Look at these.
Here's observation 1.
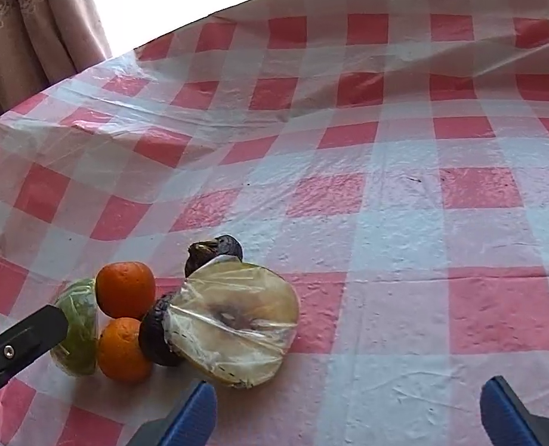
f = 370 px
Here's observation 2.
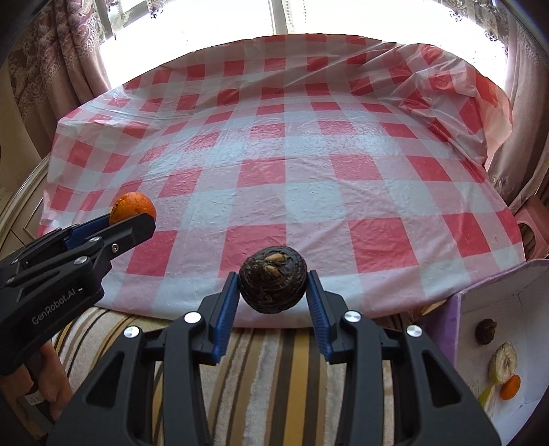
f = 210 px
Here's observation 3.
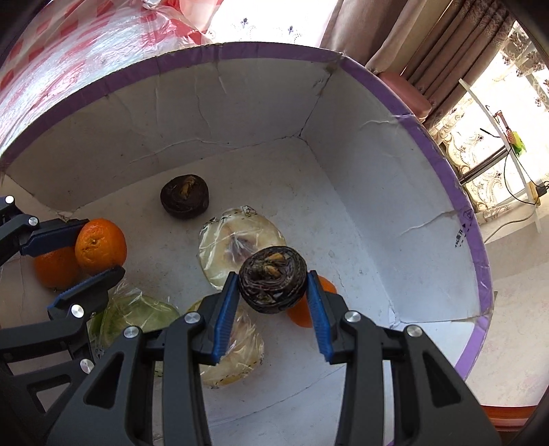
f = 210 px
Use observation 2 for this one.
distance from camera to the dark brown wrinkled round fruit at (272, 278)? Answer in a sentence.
The range from the camera to the dark brown wrinkled round fruit at (272, 278) is 4 in.

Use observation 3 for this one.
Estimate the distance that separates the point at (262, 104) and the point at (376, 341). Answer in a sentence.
Going straight from the point at (262, 104) to the point at (376, 341) covers 7 in.

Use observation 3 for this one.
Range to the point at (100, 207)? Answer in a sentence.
The distance from the camera to the point at (100, 207) is 6 in.

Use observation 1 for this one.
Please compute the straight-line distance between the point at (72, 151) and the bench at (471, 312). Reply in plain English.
Straight-line distance, the point at (72, 151) to the bench at (471, 312): 17 in.

